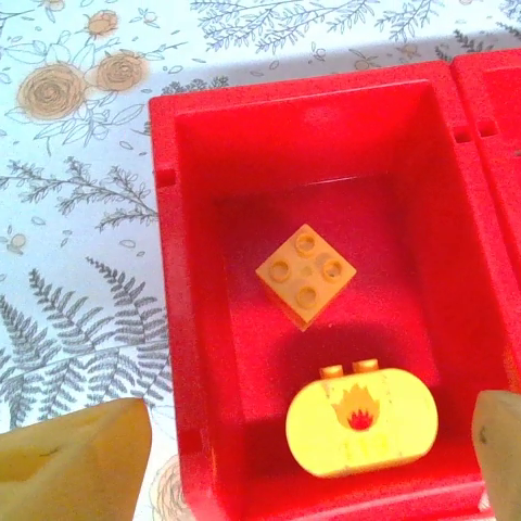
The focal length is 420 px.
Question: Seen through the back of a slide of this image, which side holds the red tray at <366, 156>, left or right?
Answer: left

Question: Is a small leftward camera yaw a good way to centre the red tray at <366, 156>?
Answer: no

